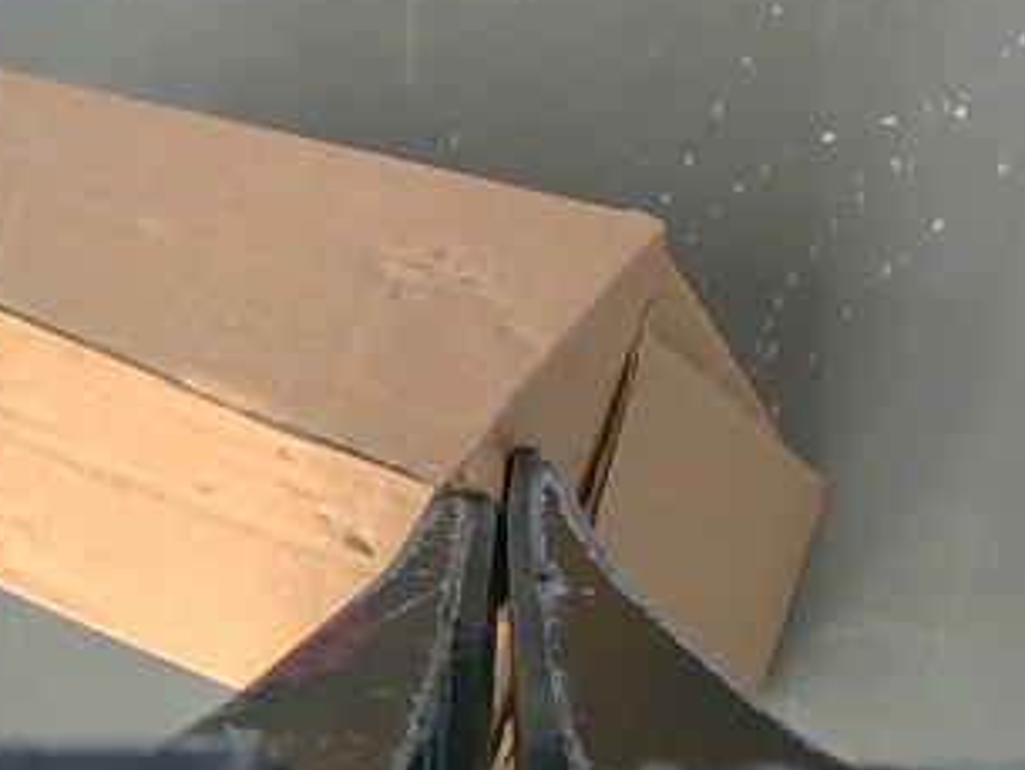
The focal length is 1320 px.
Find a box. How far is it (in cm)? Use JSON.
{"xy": [149, 364], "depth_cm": 16.9}
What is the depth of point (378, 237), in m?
0.18
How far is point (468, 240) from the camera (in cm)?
18.0
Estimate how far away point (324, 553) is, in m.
0.16
